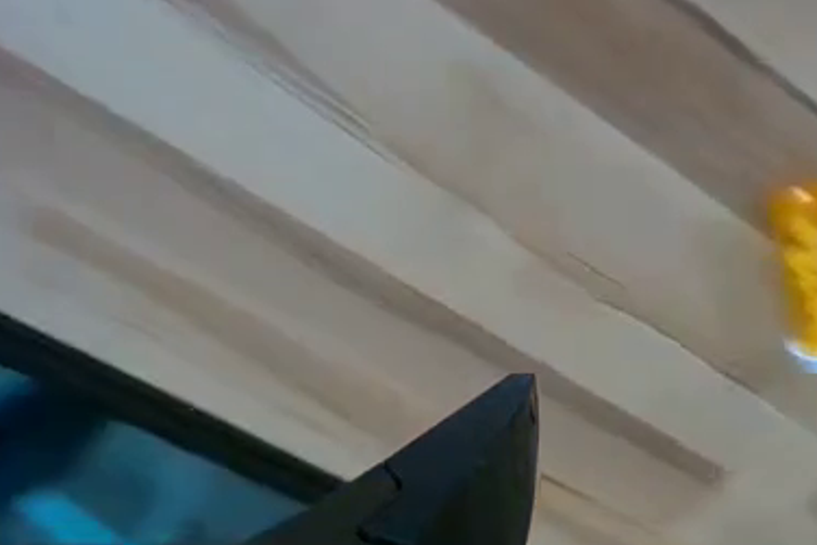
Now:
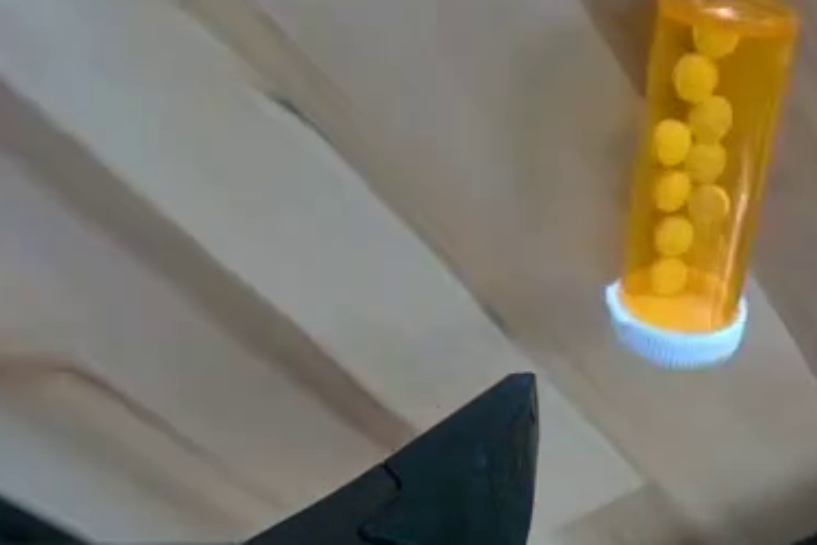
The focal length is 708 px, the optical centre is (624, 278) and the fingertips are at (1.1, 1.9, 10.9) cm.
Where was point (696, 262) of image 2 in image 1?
out of view
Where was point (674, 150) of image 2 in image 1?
[806, 266]
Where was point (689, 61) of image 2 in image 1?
[794, 220]
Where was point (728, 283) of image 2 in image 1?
out of view
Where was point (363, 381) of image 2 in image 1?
[668, 434]
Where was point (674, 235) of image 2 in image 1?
out of view
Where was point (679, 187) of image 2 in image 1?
[815, 282]
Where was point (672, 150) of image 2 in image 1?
[805, 266]
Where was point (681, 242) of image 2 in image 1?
out of view
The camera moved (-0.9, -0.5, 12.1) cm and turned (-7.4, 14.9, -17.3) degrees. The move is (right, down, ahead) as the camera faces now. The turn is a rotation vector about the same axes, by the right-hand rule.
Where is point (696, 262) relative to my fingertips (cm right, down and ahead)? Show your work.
Match in image 1: out of view, so can't triangulate
Depth by eye ≈ 13.8 cm
Right of the camera = (x - centre x) * depth / focal length = (696 - 624) * 13.8 / 708 = 1.4 cm
Down from the camera = (y - centre y) * depth / focal length = (262 - 278) * 13.8 / 708 = -0.3 cm
From the fingertips = (right, down, depth) - fingertips = (1.4, -0.3, 13.8) - (1.1, 1.9, 10.9) = (0.3, -2.2, 2.9) cm
Would closing now pinch that exact spot? no
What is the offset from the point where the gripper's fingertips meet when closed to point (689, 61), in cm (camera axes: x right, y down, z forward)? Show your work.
Match in image 1: (794, 220)
Lens distortion: small
Corrected for the turn = (794, 220) rotated by (7.4, -14.9, 17.3) degrees = (633, 156)
Shift in y = 156 - 61 = 95 px
Pixels from centre = 156 - 278 = -122 px
Depth = (focal length * move down - pixels from centre * move ahead) / shift = (708 * (-0.5) - (-122) * 12.1) / 95 = (-354 - (-1476.2)) / 95 = 1122.2 / 95 = 11.8 cm
Right of the camera = (x - centre x) * depth / focal length = (689 - 624) * 11.8 / 708 = 1.1 cm
Down from the camera = (y - centre y) * depth / focal length = (61 - 278) * 11.8 / 708 = -3.6 cm
From the fingertips = (right, down, depth) - fingertips = (1.1, -3.6, 11.8) - (1.1, 1.9, 10.9) = (0.0, -5.5, 0.9) cm
Would closing now pinch that exact spot? no
